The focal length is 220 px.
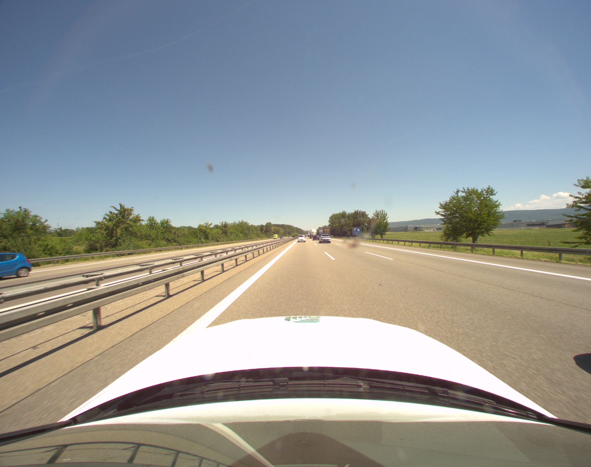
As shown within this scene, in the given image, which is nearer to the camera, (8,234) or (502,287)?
(502,287)

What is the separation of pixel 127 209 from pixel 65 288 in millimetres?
32005

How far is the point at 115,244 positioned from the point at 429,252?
36.7 m

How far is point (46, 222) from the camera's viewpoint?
2197 cm

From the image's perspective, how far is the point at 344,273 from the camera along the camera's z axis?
852 cm

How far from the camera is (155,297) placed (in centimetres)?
575

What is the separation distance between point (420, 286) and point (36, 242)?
3268 cm

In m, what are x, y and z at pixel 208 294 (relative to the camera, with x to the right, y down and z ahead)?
(-2.39, 1.61, 5.82)

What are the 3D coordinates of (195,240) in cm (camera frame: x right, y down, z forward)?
(-2435, 198, 5182)

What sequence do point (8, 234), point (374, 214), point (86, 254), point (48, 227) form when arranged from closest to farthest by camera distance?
point (8, 234), point (48, 227), point (86, 254), point (374, 214)

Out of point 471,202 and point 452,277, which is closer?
point 452,277

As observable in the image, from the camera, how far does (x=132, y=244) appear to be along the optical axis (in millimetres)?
31536

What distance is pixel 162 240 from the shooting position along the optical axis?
41.0 m

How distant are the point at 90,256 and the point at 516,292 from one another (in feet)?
107

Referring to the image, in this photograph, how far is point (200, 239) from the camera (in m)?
54.7

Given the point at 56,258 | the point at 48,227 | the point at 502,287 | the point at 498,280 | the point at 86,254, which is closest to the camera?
the point at 502,287

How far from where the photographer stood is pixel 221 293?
5858mm

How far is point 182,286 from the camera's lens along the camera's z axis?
7.02 m

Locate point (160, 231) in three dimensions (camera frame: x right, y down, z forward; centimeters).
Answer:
(-2593, -12, 4120)

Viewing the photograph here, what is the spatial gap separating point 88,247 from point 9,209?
8794mm

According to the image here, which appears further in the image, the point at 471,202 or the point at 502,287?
the point at 471,202

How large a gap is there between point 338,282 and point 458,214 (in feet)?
82.1

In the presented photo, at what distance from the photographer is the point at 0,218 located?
18609 mm
